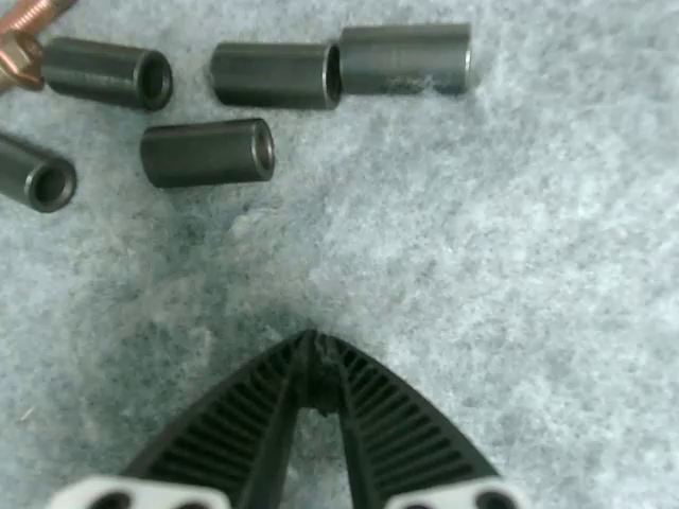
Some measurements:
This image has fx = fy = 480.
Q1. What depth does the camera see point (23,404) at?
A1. I'd say 5.7 in.

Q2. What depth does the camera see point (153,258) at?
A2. I'd say 5.6 in.

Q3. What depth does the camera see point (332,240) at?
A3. I'd say 5.2 in.

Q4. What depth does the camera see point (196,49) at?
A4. I'd say 5.7 in.

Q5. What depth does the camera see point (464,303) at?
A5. I'd say 4.9 in.

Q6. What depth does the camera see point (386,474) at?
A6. I'd say 3.3 in.

